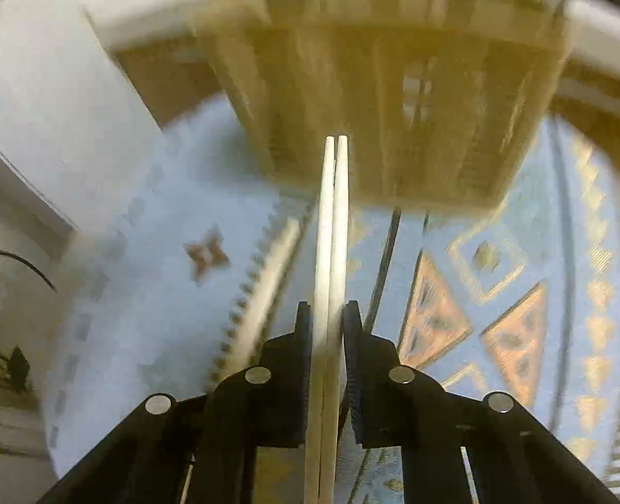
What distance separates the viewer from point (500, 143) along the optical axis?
15.9 cm

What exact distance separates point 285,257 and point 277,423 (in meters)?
0.15

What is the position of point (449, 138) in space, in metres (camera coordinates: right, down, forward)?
(0.083, -0.068, 0.172)

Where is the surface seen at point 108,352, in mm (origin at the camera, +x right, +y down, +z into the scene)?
(-167, 84, 220)

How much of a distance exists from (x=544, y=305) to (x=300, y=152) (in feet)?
0.67

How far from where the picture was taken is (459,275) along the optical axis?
0.19 metres

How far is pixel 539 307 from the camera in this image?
0.17 meters

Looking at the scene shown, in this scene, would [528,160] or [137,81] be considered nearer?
[528,160]

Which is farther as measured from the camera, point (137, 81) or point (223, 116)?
point (137, 81)

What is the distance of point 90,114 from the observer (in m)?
0.41

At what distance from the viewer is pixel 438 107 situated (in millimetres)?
154

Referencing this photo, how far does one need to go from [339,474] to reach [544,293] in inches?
6.69

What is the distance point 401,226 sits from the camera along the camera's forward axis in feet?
0.70

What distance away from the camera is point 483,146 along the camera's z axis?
0.17 meters

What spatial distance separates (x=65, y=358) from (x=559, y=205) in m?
0.44

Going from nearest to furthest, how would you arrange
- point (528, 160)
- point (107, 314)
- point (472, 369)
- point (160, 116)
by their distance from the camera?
point (472, 369)
point (528, 160)
point (107, 314)
point (160, 116)

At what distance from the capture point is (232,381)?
0.08 metres

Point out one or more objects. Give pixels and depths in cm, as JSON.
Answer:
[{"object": "patterned cloth", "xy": [502, 294], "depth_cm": 17.6}]
